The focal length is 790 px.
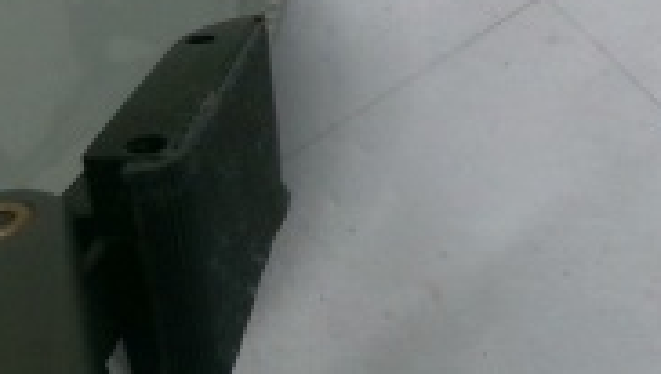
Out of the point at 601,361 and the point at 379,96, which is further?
the point at 379,96

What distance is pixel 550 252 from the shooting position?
147 mm

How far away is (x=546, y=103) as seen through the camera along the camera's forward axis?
16.2 cm

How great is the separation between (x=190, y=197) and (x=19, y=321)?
0.75 inches

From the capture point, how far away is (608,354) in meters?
0.14

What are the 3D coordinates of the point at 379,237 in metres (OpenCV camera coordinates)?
(0.010, 0.010, 0.156)

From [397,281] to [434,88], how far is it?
4.4cm

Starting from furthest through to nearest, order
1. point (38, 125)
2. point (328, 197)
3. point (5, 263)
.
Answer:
point (38, 125) > point (328, 197) > point (5, 263)

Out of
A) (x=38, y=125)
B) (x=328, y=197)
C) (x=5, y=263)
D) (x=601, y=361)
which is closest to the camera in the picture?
(x=5, y=263)

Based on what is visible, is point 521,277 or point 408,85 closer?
point 521,277

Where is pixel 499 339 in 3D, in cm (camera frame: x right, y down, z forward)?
(3.1, 2.8, 14.2)

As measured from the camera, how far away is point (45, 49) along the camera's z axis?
19.4 cm

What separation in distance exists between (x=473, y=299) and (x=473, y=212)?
0.059ft

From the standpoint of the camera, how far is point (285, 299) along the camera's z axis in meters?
0.15

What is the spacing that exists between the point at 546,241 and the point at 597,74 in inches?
1.60

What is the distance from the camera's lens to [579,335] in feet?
0.46

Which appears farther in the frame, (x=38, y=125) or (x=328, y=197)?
(x=38, y=125)

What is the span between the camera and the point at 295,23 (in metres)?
0.18

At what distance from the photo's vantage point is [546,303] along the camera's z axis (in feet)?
0.47

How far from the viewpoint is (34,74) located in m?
0.19

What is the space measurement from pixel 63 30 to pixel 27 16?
1.1 centimetres

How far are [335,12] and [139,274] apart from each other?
0.11 metres

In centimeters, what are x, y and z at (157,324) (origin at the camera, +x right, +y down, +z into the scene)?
(-1.7, 1.4, 8.6)
